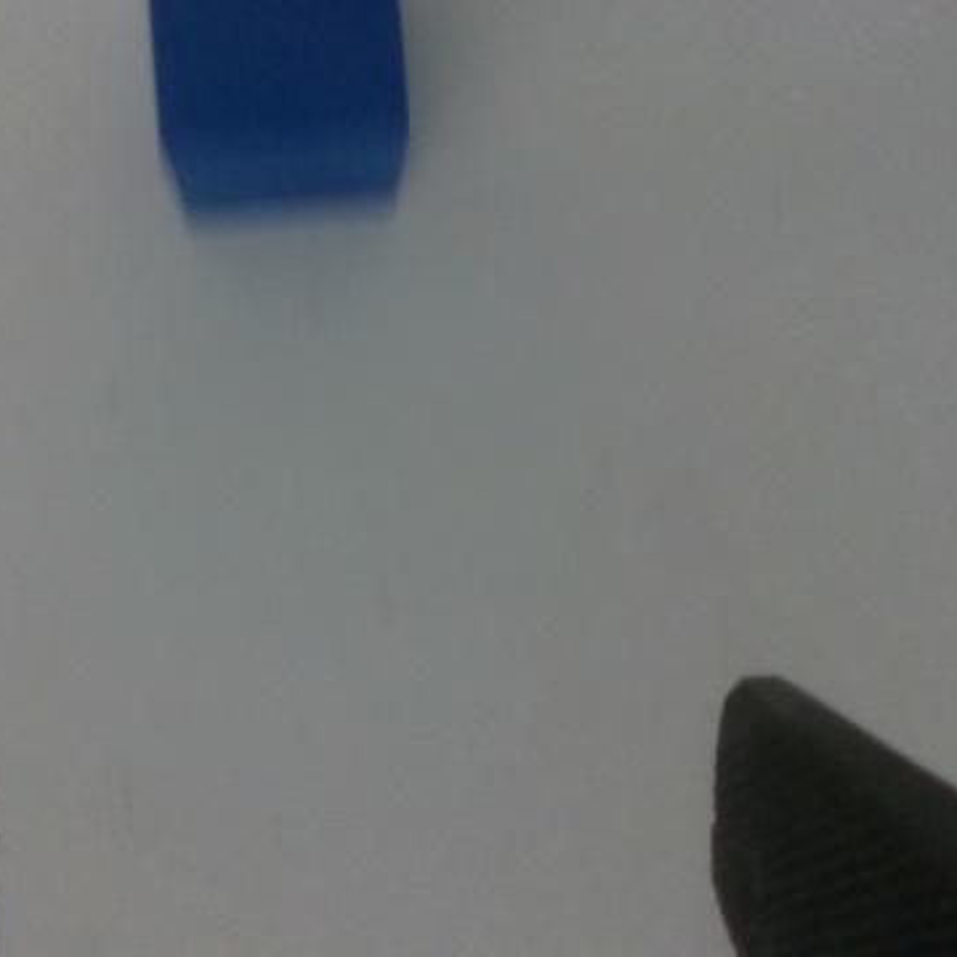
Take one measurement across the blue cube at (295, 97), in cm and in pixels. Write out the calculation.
True size ~ 4.9 cm
Edges: (160, 108), (404, 89)
Size in the image = sqrt((404 - 160)**2 + (108 - 89)**2) = 245 px
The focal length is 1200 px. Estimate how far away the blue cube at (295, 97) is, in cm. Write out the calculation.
Distance = focal length * true size / size in the image = 1200 * 4.9 / 245 = 24.0 cm
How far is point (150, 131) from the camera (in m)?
0.29
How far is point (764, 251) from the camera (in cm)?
29.1
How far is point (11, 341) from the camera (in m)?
0.29
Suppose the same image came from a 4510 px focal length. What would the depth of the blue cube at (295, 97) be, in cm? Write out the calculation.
Distance = focal length * true size / size in the image = 4510 * 4.9 / 245 = 90.2 cm
